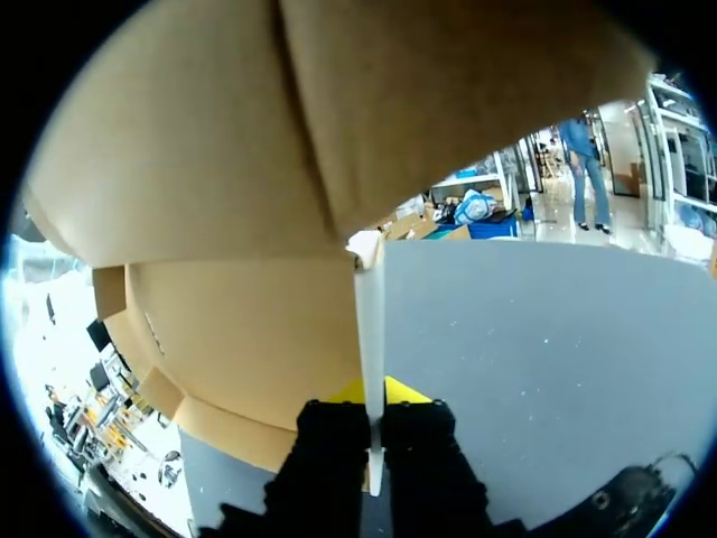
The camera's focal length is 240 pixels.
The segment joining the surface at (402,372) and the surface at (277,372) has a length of 153 mm.
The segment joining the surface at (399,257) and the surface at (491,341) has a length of 362 mm.
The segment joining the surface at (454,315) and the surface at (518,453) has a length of 199 mm.
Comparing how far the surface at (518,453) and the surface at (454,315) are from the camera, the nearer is the surface at (518,453).
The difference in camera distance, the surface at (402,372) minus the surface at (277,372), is 118 mm.
